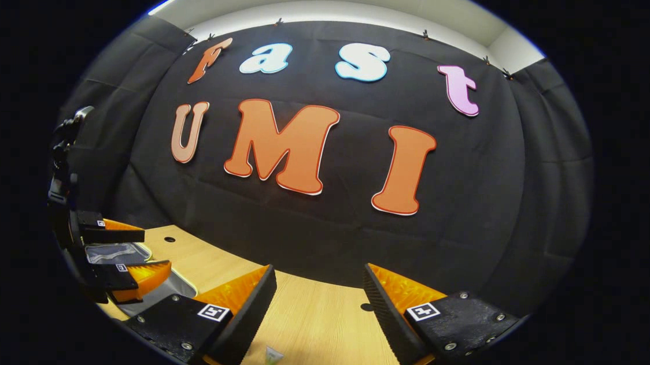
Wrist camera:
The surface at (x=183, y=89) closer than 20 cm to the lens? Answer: no
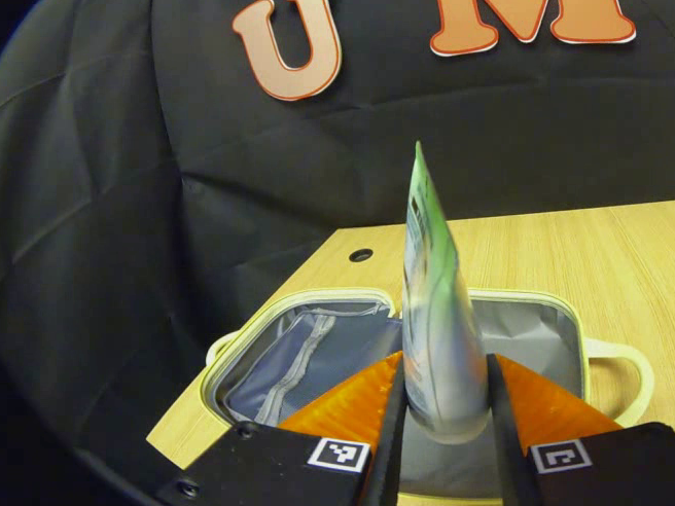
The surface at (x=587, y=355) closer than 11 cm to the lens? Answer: no
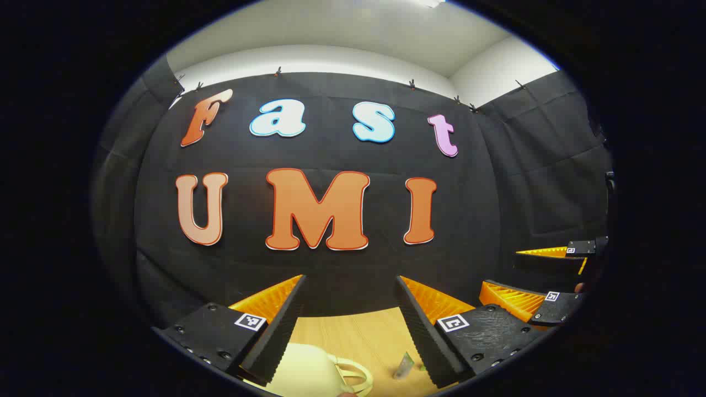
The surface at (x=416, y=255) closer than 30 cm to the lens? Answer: no
